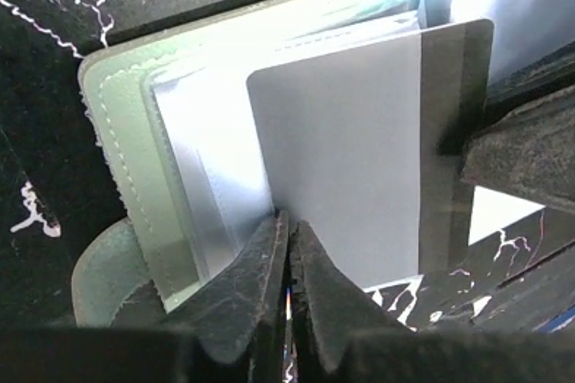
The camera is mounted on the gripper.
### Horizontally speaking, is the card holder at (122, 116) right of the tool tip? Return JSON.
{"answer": false}

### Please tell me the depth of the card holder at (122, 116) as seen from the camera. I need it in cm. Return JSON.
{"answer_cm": 11.1}

